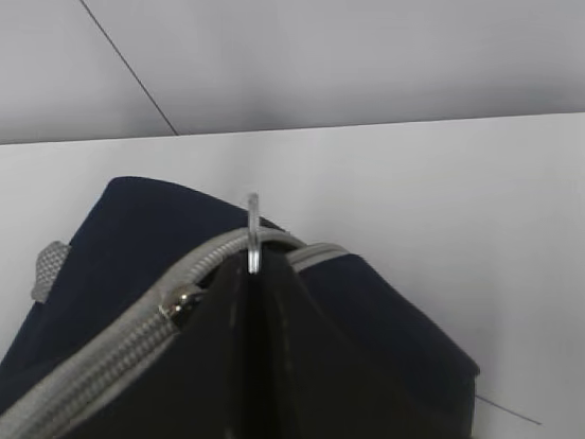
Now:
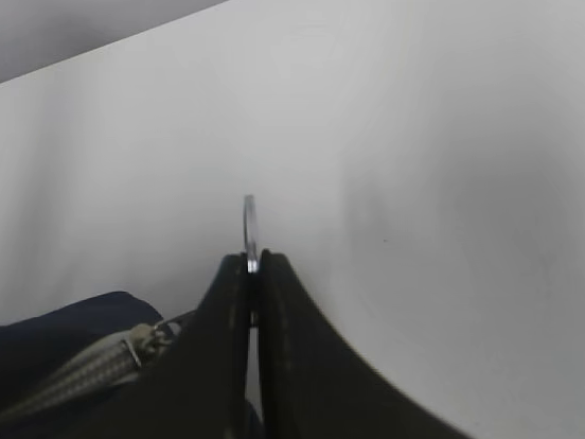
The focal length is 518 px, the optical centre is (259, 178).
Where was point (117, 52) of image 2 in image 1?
[309, 140]
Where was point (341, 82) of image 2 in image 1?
[514, 218]
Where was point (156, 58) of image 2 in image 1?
[345, 155]
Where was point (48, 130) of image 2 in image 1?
[243, 187]
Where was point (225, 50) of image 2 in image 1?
[408, 164]
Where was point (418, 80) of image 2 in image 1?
[582, 235]
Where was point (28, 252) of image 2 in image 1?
hidden
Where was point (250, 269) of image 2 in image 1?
on the gripper
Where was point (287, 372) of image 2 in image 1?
on the gripper
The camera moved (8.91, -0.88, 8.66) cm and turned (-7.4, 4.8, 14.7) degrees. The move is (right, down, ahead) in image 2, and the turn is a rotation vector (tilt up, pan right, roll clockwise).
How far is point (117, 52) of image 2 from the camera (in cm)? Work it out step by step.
Match in image 1: (309, 140)
Lens distortion: small
Corrected for the turn = (309, 140) rotated by (7.4, -4.8, -14.7) degrees = (246, 67)
Shift in x = 246 - 117 = 129 px
Pixels from centre = 246 - 259 = -13 px
Depth = (focal length · move right - pixels from centre · move ahead) / shift = (518 · 8.91 - (-13) · 8.66) / 129 = (4615.38 - (-112.58)) / 129 = 4727.96 / 129 = 36.7 cm
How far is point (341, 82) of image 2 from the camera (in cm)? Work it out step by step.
Match in image 1: (514, 218)
Lens distortion: small
Corrected for the turn = (514, 218) rotated by (7.4, -4.8, -14.7) degrees = (457, 93)
Shift in x = 457 - 341 = 116 px
Pixels from centre = 457 - 259 = 198 px
Depth = (focal length · move right - pixels from centre · move ahead) / shift = (518 · 8.91 - 198 · 8.66) / 116 = (4615.38 - 1714.68) / 116 = 2900.7 / 116 = 25.0 cm
